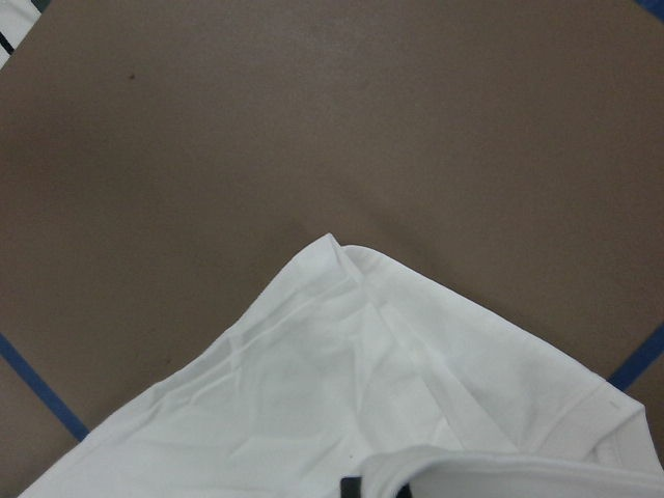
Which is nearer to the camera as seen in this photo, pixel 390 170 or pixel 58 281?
pixel 390 170

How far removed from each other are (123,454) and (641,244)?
0.317 meters

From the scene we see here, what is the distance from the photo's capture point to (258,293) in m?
0.280

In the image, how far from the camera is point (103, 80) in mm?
302

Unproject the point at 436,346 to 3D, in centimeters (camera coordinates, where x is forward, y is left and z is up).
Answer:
(25.7, -5.5, -5.3)

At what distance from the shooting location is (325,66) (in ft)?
0.910

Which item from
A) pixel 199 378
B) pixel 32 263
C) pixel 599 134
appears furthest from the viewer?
pixel 32 263

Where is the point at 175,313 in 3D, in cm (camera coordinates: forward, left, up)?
(28.9, 9.5, -4.0)

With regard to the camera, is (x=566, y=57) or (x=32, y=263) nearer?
(x=566, y=57)

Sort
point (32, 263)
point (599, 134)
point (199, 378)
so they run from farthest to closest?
point (32, 263) → point (199, 378) → point (599, 134)

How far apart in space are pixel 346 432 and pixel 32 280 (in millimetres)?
220

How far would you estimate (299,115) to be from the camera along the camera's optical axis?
10.98 inches

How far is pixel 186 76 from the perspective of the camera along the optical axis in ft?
0.959

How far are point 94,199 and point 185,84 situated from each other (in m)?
0.092

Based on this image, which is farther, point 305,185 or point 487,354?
point 305,185

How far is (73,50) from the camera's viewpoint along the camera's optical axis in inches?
12.06

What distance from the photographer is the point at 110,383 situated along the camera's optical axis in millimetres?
296

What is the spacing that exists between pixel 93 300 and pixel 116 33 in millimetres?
168

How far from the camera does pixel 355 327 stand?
0.267 metres

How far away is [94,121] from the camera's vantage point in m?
0.302

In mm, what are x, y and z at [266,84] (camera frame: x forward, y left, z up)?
(283, 40, 96)

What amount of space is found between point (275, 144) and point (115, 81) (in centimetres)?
11.3

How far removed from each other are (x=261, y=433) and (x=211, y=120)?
0.611 ft
